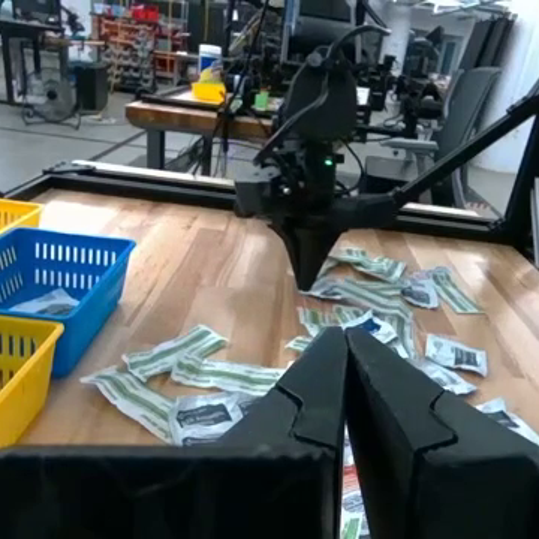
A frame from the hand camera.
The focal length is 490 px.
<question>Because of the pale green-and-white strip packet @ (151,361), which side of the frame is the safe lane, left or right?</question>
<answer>right</answer>
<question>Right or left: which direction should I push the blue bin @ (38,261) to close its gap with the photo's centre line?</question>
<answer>right</answer>
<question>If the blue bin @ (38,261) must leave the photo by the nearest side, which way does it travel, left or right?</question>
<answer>left</answer>
